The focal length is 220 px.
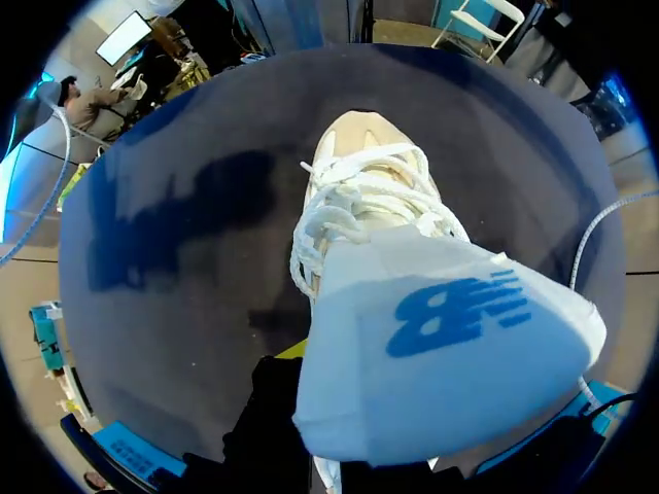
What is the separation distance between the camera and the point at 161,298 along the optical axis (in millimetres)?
199

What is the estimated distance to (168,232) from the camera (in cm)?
20.3

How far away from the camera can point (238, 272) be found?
0.191 m

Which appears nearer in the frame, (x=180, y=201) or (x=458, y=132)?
(x=458, y=132)

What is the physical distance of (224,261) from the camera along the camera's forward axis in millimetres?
193

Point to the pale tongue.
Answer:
(442, 345)

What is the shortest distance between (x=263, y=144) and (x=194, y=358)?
0.246m

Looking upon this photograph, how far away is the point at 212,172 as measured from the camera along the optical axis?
0.202 m

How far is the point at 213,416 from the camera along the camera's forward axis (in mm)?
184

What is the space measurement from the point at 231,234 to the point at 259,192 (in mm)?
48

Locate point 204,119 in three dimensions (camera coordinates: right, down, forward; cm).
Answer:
(-15.9, -17.1, 21.0)

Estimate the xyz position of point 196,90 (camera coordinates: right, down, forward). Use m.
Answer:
(-0.203, -0.250, 0.219)

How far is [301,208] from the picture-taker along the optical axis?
0.621 feet

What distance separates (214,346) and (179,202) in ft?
0.539

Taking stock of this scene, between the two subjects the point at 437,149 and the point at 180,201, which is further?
the point at 180,201

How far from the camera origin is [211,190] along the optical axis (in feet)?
0.656

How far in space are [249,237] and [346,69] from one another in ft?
0.757
